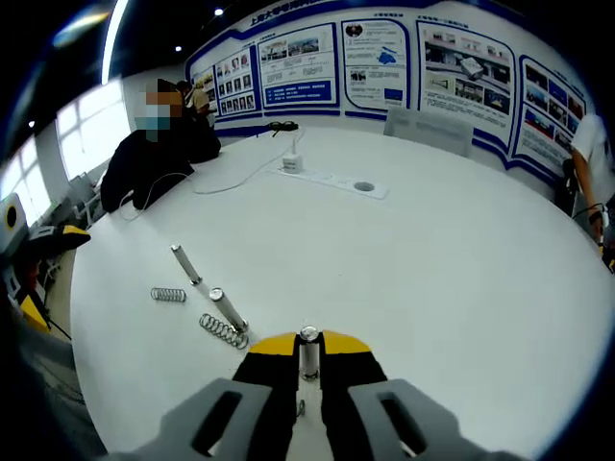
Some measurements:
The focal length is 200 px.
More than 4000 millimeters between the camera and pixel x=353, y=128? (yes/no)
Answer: No
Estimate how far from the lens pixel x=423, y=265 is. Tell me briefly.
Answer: Close to 219 millimeters.
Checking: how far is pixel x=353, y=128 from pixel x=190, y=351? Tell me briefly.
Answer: Approximately 2310 millimeters.
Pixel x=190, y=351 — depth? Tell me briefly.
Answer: That's 148 millimeters.
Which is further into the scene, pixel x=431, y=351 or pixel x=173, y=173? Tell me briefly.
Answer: Pixel x=173, y=173 is further away.
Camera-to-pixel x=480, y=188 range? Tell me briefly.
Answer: 393 millimeters.
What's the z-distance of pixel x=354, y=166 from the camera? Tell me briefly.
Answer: Close to 468 millimeters.
